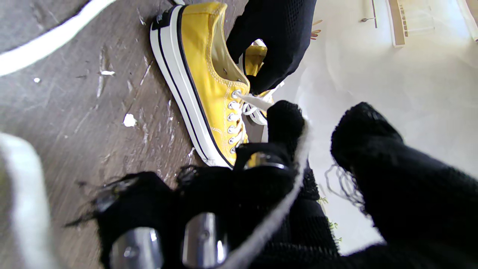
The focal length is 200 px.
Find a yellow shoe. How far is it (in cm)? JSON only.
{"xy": [208, 82], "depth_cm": 20.8}
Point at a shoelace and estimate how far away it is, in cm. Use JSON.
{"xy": [234, 105], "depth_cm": 23.9}
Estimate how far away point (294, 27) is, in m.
0.195
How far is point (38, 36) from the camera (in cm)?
10.4
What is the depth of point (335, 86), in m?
0.613
